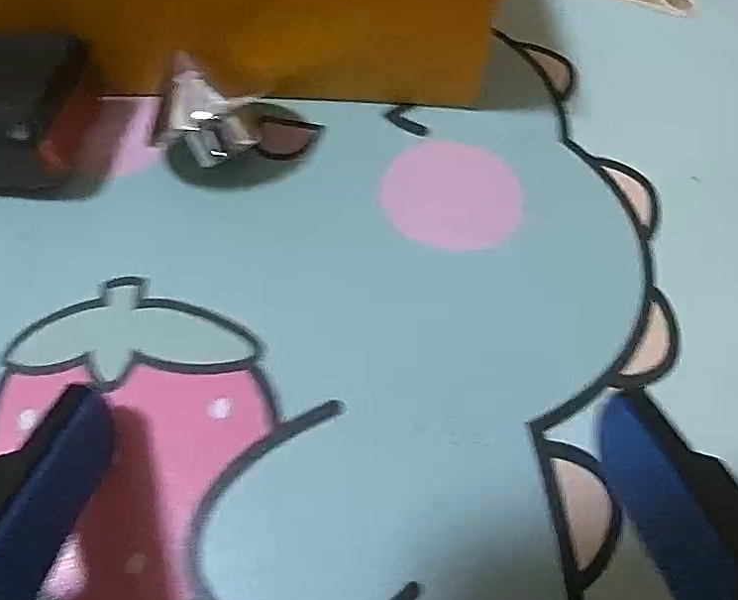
Input: distance camera point (290, 263)
No need to be exact.
Output: roughly 134 mm
Input: distance camera point (670, 202)
No need to be exact.
Output: roughly 146 mm
Input: distance camera point (337, 74)
No need to be exact.
Output: roughly 150 mm
Input: distance camera point (703, 3)
No need to be exact.
Output: roughly 200 mm
Input: distance camera point (458, 104)
No need to be exact.
Output: roughly 159 mm
Input: distance camera point (422, 282)
No need to be exact.
Output: roughly 133 mm
Input: depth from camera for point (286, 165)
No need to be exact.
Output: roughly 149 mm
